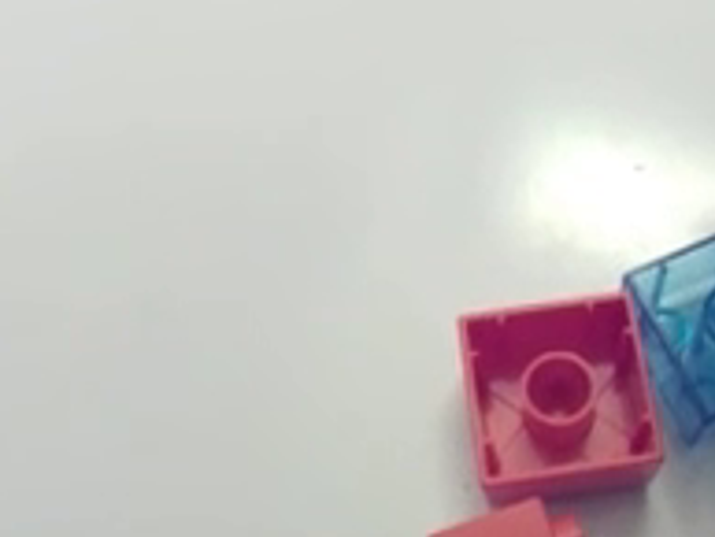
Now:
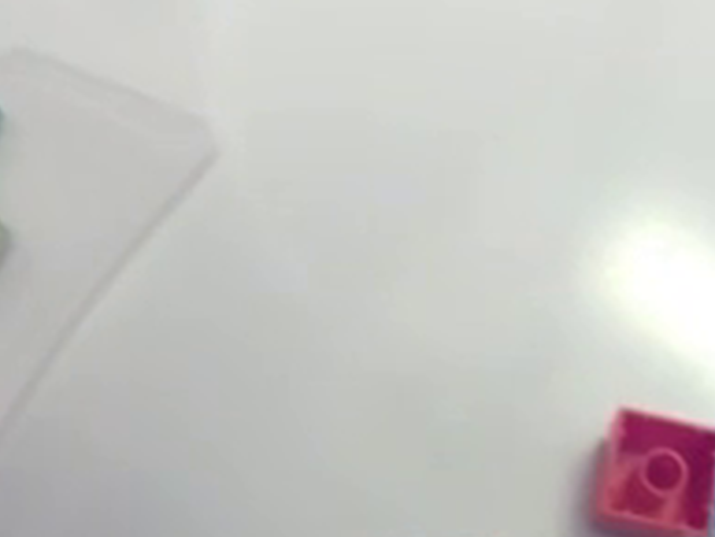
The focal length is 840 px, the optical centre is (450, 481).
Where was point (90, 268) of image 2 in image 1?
out of view
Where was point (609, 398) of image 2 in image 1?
[461, 315]
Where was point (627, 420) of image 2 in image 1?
[478, 333]
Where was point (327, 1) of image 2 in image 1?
[0, 10]
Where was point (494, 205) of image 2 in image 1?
[234, 136]
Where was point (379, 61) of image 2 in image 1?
[65, 41]
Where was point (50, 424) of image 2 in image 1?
out of view
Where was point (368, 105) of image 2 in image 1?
[61, 94]
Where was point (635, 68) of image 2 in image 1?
out of view
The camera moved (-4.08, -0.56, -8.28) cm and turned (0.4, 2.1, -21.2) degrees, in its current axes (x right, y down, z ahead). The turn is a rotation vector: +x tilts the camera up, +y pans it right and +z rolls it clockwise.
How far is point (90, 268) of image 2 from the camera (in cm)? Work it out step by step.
In image 1: out of view, so can't triangulate
Depth by eye ~ 26.5 cm
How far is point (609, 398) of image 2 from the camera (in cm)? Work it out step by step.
In image 1: (461, 315)
Lens distortion: small
Without the rotation = (461, 315) rotated by (-0.4, -2.1, 21.2) degrees = (489, 331)
Shift in x = 489 - 609 = -120 px
Pixels from centre = 489 - 450 = 39 px
Depth = (focal length * move right - pixels from centre * move ahead) / shift = (840 * (-4.08) - 39 * (-8.28)) / (-120) = (-3427.2 - (-322.92)) / (-120) = -3104.28 / (-120) = 25.9 cm
